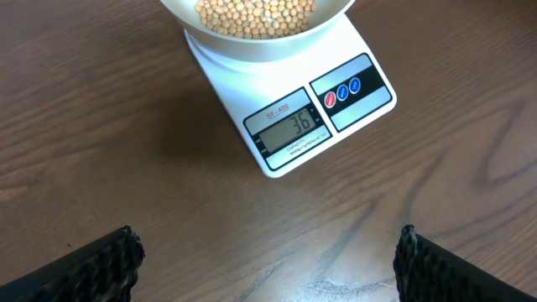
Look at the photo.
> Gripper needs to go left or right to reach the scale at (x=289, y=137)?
right
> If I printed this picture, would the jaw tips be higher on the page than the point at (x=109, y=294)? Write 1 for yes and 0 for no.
1
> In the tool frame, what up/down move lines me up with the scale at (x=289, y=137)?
2.8cm down
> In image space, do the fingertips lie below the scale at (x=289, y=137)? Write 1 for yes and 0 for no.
1
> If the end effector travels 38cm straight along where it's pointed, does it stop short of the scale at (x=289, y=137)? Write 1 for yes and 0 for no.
0
